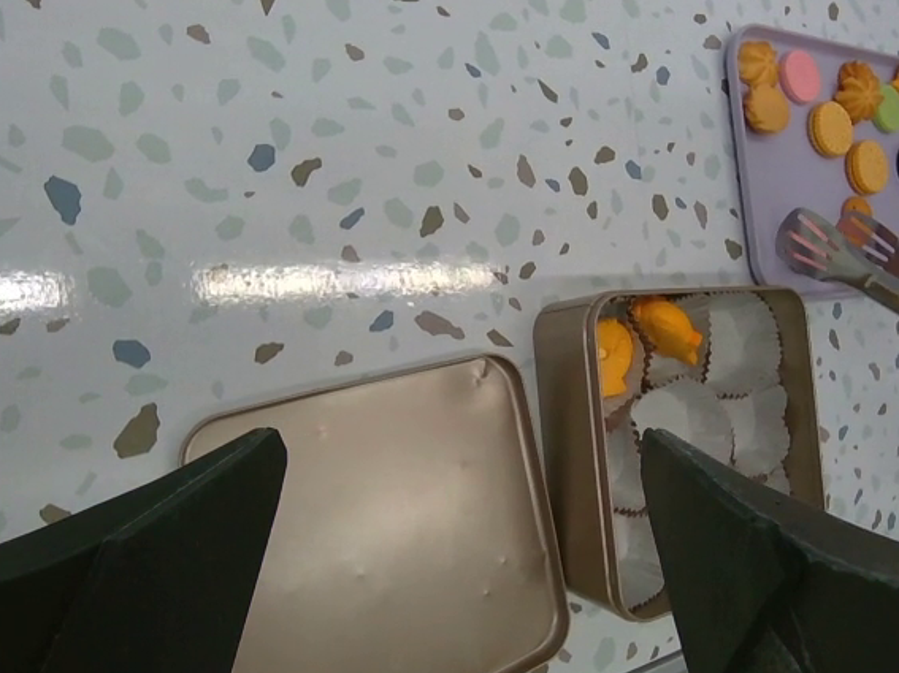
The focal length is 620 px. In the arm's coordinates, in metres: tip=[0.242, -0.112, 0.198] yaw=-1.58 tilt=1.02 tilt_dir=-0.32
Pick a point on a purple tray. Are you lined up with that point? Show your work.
Purple tray: at (765, 206)
Spot straight below the gripper: (307, 418)
Offset right in the picture ≈ 0.346 m
Offset up in the picture ≈ 0.163 m
Picture right, in the arm's axes = (cos(yaw), sin(yaw)) = (cos(-1.58), sin(-1.58)) = (-0.009, -1.000)
Picture up, in the arm's axes = (-sin(yaw), cos(yaw)) = (1.000, -0.009)
Move = offset right · picture right + offset up · picture up = 0.346 · (-0.009, -1.000) + 0.163 · (1.000, -0.009) = (0.160, -0.347) m
New position = tip + move = (0.242, -0.112) + (0.160, -0.347) = (0.402, -0.459) m
Length of the move = √(0.160² + (-0.347)²) = 0.382 m
Lined up (within 0.02 m)? 0.382 ≥ 0.02, so no
